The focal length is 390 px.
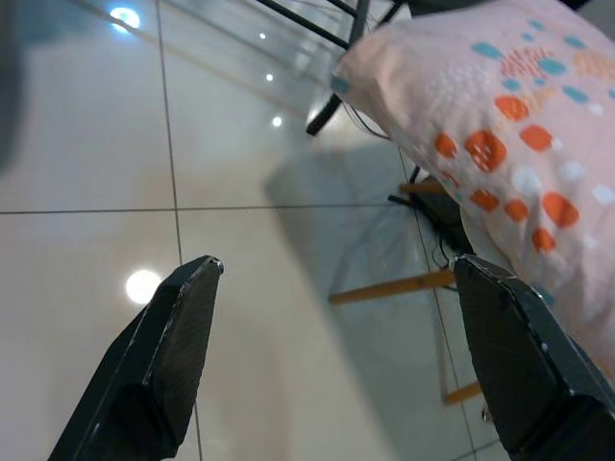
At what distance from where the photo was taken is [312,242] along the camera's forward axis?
2.941 feet

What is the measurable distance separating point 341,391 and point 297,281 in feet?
0.823

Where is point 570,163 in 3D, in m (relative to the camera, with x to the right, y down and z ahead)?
(0.270, -0.068, 0.409)

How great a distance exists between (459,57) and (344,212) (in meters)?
0.529

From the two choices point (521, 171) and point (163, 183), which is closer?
point (521, 171)

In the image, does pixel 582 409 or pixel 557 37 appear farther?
pixel 557 37

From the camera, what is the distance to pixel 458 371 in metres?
0.964

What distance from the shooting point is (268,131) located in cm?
93.3

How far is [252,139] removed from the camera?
0.908 meters

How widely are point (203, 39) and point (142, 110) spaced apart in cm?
24.1

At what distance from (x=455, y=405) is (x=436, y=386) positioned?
6.4 centimetres

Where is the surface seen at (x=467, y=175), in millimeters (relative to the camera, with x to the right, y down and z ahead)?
(175, -60, 442)

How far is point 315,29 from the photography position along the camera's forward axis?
883 millimetres

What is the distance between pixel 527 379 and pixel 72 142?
0.908m

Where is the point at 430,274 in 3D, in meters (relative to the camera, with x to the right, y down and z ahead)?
(0.210, 0.081, 0.699)

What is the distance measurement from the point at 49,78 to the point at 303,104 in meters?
0.557

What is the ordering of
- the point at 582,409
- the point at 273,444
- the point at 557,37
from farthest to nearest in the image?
the point at 273,444
the point at 557,37
the point at 582,409

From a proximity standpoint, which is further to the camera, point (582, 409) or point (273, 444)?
point (273, 444)

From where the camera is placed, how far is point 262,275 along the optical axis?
0.837 m

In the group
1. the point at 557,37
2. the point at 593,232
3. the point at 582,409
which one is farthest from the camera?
the point at 557,37

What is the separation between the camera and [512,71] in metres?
0.462

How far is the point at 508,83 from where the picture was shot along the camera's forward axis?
453mm

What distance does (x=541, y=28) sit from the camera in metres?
0.521
